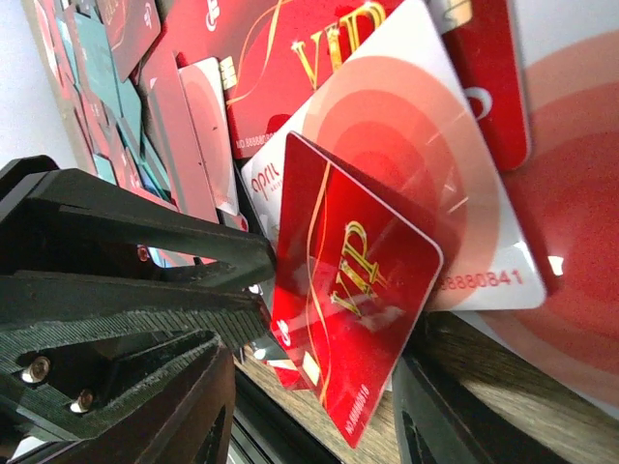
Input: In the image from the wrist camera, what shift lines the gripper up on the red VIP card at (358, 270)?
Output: 11 millimetres to the right / 24 millimetres up
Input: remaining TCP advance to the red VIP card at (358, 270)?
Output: 8 millimetres
